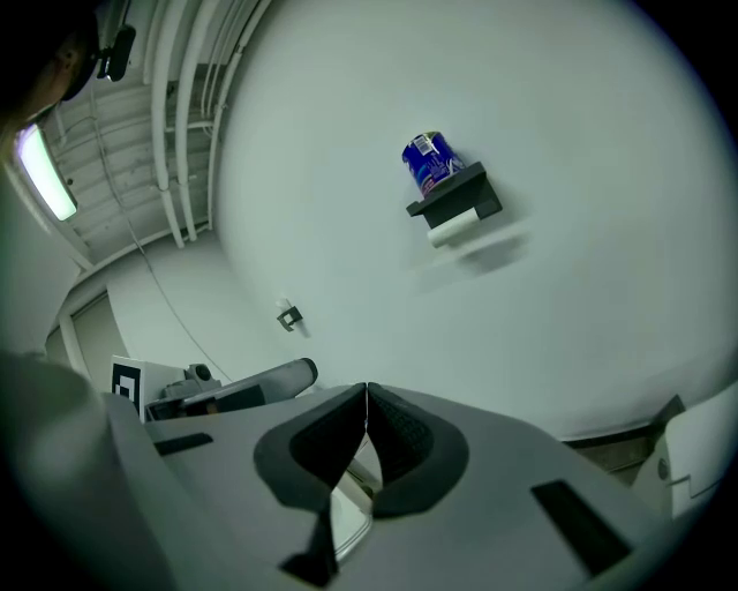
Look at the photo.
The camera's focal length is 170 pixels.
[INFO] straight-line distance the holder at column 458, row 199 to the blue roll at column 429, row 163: 0.12 metres
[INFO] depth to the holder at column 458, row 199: 0.34 metres
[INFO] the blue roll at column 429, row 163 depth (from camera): 0.26 metres
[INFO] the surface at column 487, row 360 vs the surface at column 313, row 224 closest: the surface at column 487, row 360
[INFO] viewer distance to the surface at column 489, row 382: 0.50 metres
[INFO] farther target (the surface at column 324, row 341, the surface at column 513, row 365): the surface at column 324, row 341
